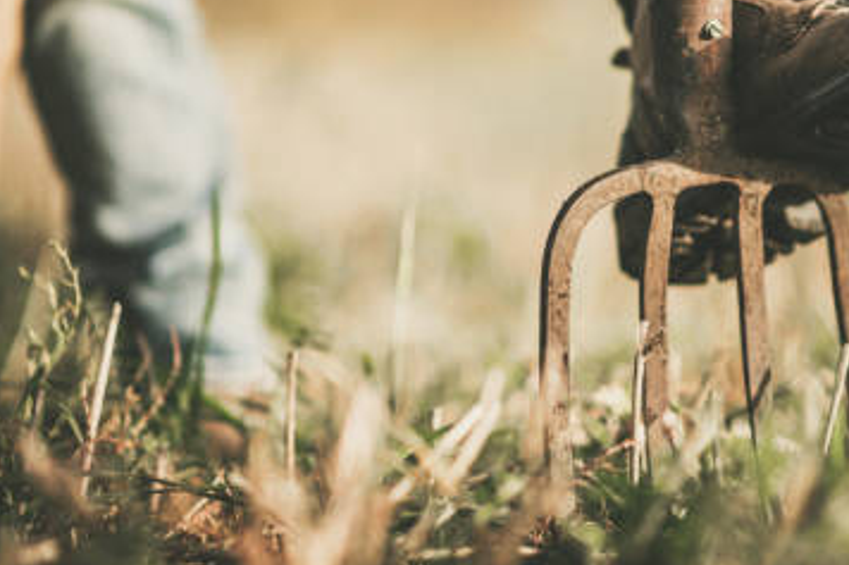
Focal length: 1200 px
- How far is the rusty metal fork head at column 657, row 282 from where the picture was taken?
- 69.5 cm.
- Report the depth value at the fork tine at column 561, row 306.
- 67.3 cm.
- Could you estimate how far the leather work boot at column 840, row 75 is from the camera?
- 64.7 cm.
